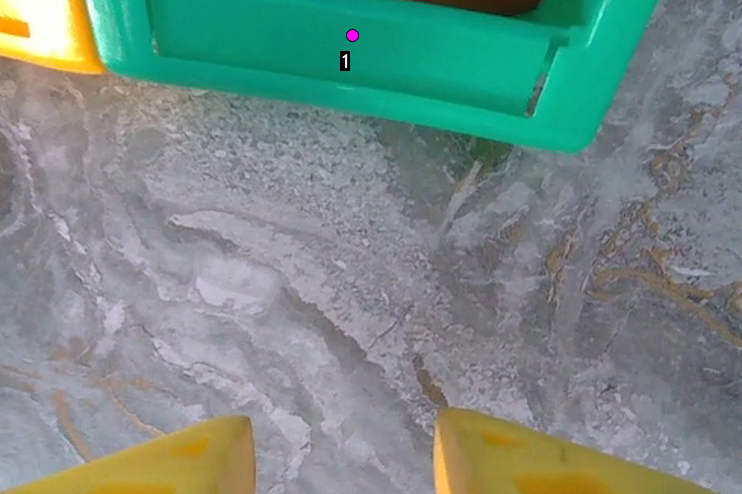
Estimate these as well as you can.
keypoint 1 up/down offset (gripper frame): 52 mm up
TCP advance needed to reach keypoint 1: 67 mm
